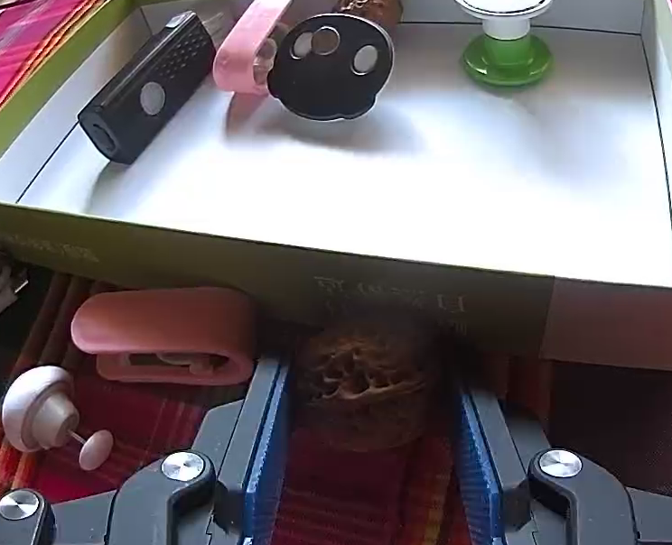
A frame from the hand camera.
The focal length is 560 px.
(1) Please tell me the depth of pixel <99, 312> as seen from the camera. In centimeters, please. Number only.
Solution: 13.4
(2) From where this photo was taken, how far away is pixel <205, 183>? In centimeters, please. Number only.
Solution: 18.4
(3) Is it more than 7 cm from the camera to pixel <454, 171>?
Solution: yes
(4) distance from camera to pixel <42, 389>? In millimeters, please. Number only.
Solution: 126
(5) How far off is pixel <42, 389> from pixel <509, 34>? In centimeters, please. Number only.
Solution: 17.7
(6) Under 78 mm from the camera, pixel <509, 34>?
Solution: no
